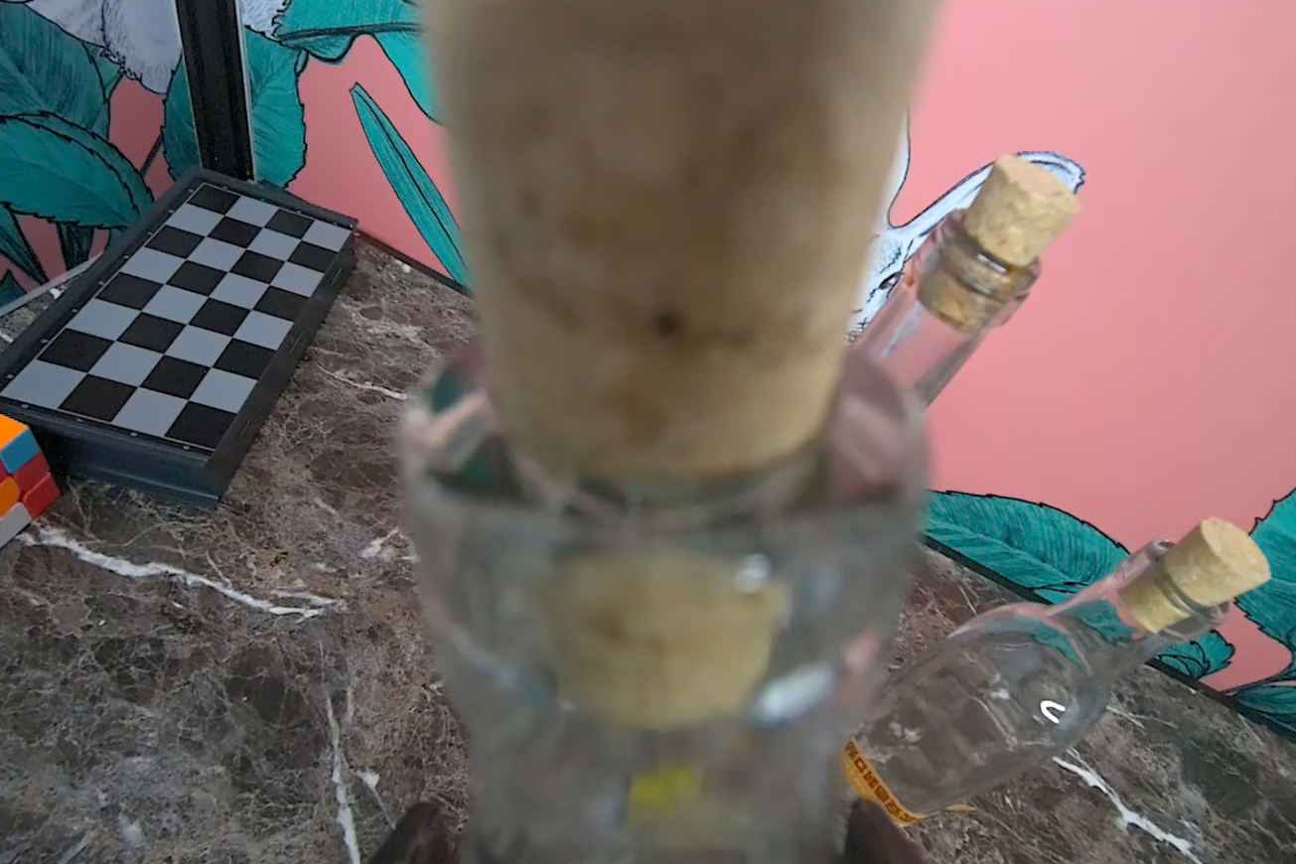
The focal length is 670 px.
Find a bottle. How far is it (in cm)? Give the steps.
Pixel: (1000, 697)
Edge pixels: (845, 771), (1266, 561)
Span in pixels = sqrt((1266 - 845)^2 + (771 - 561)^2) = 470 px
Actual span: about 18.7 cm
Distance = focal length * actual span / span in pixels = 670 * 18.7 / 470 = 26.7 cm
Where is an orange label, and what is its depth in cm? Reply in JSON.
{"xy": [861, 772], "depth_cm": 31.9}
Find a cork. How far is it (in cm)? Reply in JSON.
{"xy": [1212, 565], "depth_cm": 20.7}
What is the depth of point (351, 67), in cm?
52.2
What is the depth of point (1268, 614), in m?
0.560
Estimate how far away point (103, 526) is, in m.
0.373
